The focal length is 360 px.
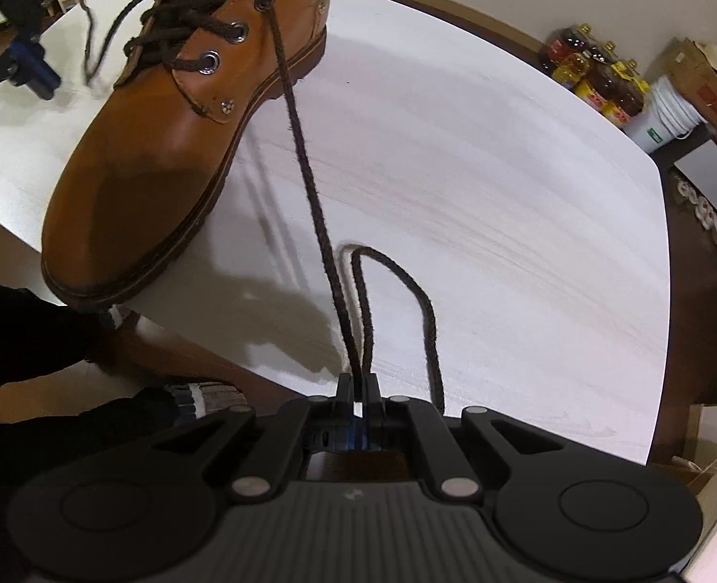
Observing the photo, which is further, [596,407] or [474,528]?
[596,407]

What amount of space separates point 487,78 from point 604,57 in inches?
60.40

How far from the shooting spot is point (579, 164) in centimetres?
28.2

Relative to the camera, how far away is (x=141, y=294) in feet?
0.535

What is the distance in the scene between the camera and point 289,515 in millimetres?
48

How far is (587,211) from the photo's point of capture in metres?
0.265

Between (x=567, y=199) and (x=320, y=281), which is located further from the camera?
(x=567, y=199)

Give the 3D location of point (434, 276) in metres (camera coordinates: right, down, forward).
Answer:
(0.045, -0.009, 0.210)

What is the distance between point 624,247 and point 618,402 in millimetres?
145

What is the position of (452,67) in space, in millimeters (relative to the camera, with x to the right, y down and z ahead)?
(88, -212, 284)

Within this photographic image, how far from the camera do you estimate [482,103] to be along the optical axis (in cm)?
27.5

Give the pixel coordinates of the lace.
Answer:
[303, 155]

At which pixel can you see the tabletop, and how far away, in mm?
(449, 193), 233 mm

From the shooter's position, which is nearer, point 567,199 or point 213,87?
point 213,87

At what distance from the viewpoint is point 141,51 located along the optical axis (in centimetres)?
12.0

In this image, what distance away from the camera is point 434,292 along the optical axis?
207 mm

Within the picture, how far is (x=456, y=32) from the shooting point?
1.018ft

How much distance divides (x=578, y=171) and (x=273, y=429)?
33.7 centimetres

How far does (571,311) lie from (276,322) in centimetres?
20.4
